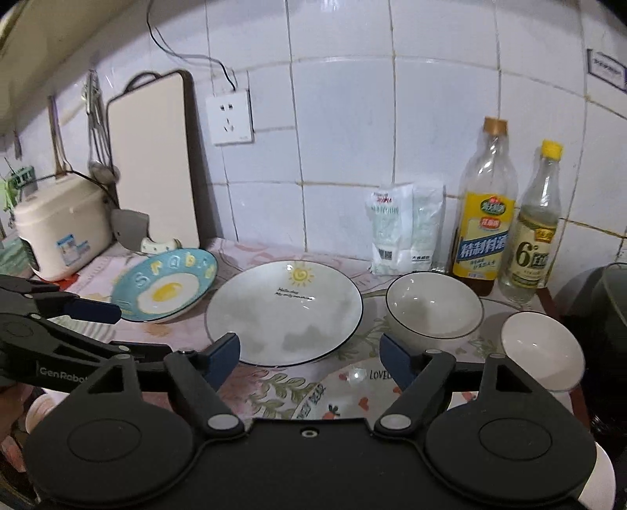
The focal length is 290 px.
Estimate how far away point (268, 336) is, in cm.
36.7
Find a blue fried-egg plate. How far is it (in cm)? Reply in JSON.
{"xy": [167, 290], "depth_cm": 45.7}
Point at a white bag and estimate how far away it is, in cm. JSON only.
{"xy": [406, 230], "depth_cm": 41.1}
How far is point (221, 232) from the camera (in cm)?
59.6
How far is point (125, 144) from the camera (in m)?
0.511
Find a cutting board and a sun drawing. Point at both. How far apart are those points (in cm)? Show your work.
Cutting board: at (157, 157), depth ~ 49.6 cm
Sun drawing: at (300, 274), depth ~ 44.4 cm
Gap in the image plane ~ 37.4 cm
Depth gap = 49.6 - 44.4 = 5.2 cm
Straight-line distance = sqrt(gap in the image plane**2 + depth gap**2) = sqrt(37.4**2 + 5.2**2) = 37.8 cm
